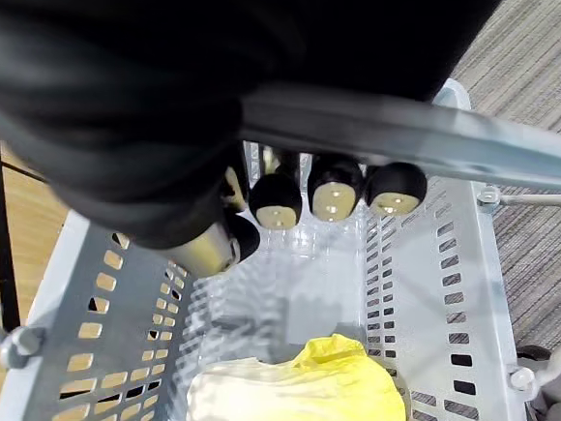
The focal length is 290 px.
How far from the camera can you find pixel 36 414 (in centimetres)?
12.4

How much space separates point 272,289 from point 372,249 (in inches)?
4.86

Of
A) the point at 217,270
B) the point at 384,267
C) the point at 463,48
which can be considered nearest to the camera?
the point at 463,48

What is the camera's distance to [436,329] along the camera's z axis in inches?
8.16

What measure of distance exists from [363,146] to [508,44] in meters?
0.913

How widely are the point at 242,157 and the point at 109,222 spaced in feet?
0.120

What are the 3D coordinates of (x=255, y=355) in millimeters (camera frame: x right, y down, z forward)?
(-26, 156, 304)

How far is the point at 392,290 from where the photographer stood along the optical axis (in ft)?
0.889

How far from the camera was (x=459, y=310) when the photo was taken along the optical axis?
189 mm

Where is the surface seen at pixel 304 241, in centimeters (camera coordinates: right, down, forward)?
(2.9, 3.8, 35.6)

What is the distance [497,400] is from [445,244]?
0.100 m

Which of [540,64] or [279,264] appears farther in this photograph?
[540,64]

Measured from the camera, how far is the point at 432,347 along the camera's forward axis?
207mm

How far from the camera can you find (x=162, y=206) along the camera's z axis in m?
0.064

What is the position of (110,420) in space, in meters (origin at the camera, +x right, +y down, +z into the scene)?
(-0.115, 0.142, 0.189)

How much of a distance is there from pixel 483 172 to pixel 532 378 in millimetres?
135

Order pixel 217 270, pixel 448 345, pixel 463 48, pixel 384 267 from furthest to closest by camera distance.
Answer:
pixel 384 267, pixel 448 345, pixel 217 270, pixel 463 48

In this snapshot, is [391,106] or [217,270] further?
[217,270]

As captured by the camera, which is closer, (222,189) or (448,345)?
(222,189)

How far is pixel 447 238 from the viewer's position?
0.693 feet

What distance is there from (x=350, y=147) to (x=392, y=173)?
0.047 ft

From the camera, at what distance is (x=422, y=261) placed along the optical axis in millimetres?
236

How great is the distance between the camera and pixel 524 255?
549 millimetres
